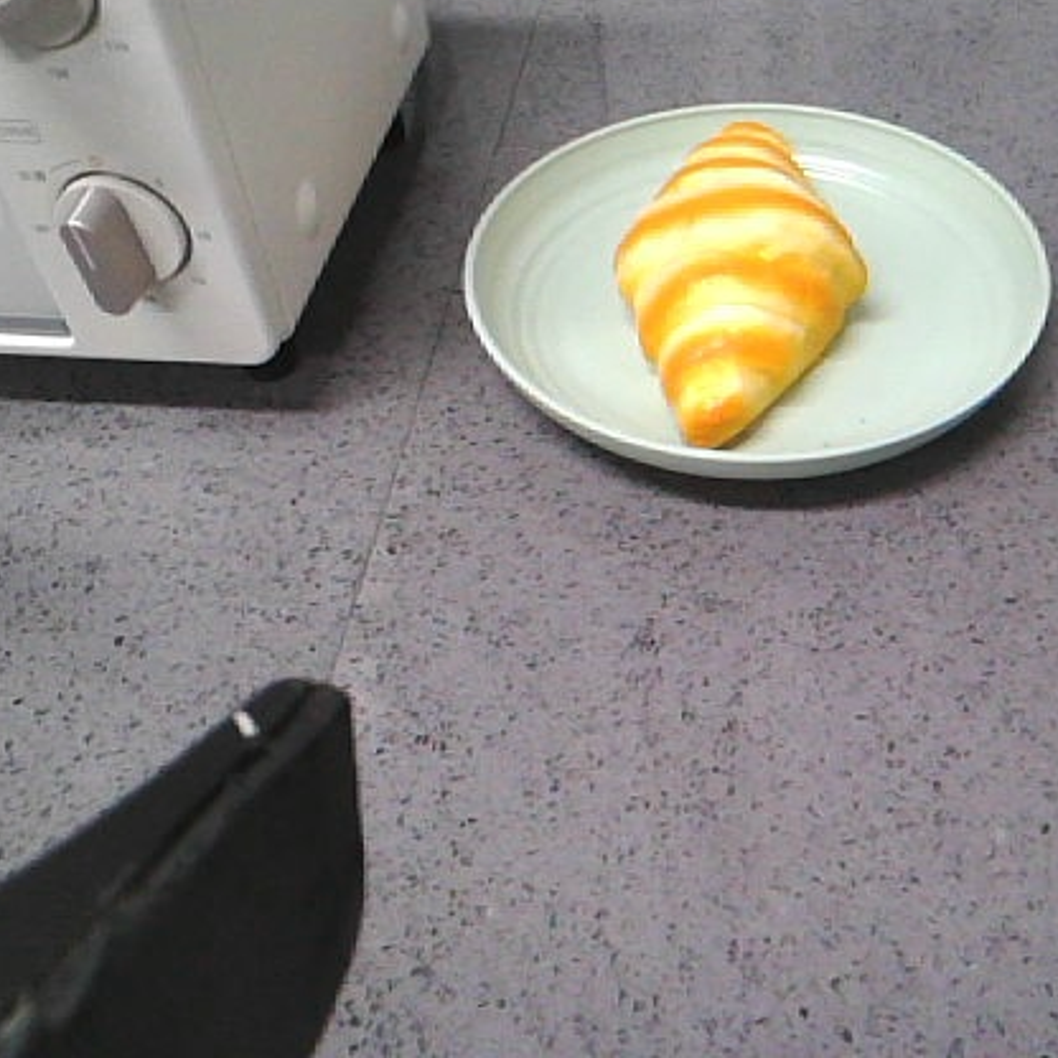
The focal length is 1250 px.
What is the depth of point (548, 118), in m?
0.549
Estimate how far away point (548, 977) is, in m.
0.282
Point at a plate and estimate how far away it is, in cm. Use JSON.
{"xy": [947, 319], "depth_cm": 43.5}
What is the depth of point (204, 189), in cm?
34.3
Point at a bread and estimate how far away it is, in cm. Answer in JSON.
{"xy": [738, 263], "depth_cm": 39.5}
